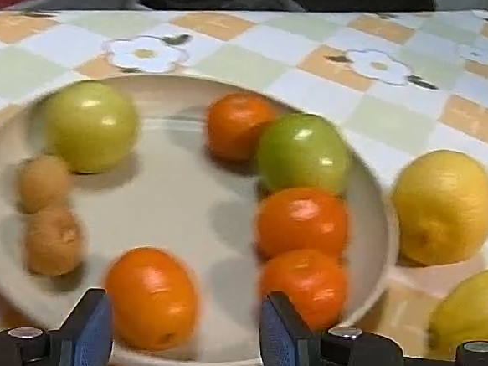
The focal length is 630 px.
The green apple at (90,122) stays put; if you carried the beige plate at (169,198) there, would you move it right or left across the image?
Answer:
left
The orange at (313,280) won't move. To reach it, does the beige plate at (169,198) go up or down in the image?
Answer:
down
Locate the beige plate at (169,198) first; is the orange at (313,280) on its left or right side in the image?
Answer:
right
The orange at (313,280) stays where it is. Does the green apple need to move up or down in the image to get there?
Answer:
down
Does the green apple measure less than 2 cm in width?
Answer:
no
